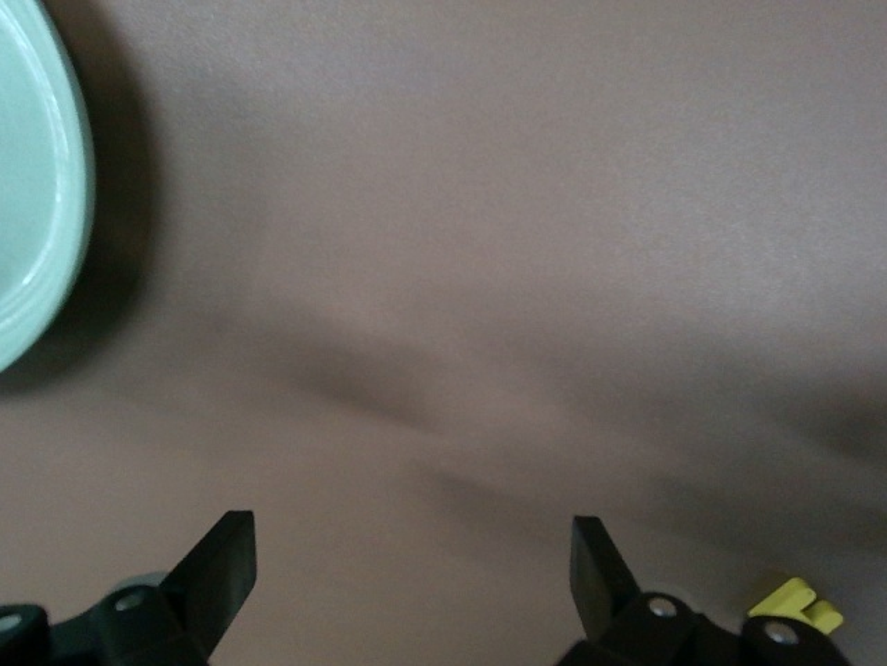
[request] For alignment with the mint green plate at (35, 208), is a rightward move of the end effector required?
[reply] No.
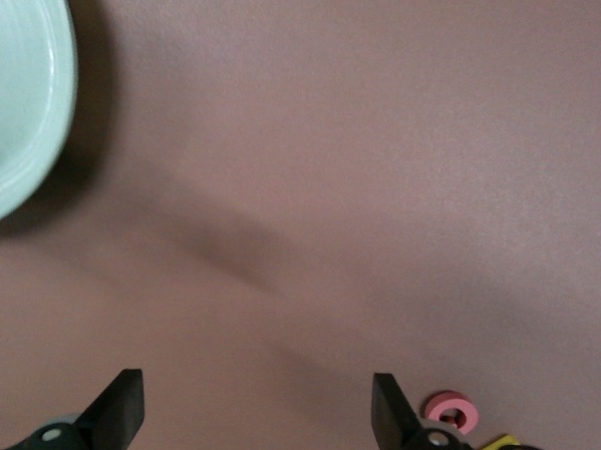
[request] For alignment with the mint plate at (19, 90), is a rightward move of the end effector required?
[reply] No.
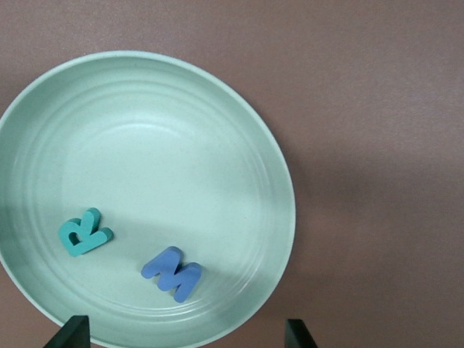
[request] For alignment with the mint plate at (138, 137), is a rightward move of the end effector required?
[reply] No.
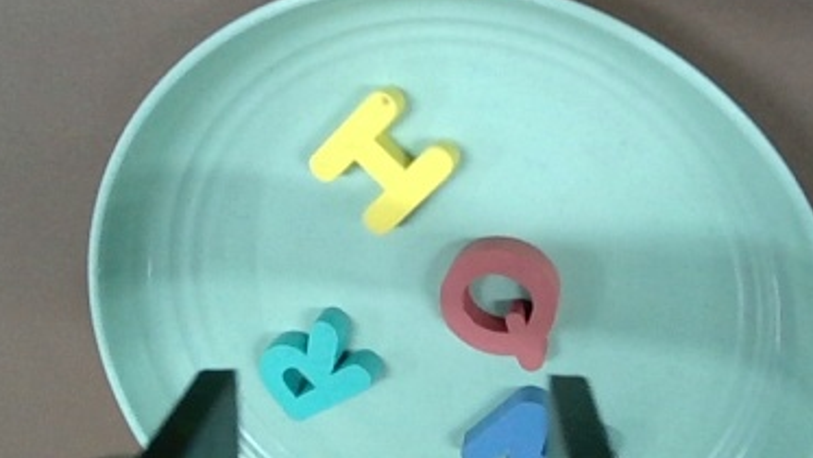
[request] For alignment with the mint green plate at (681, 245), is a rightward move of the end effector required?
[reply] Yes.
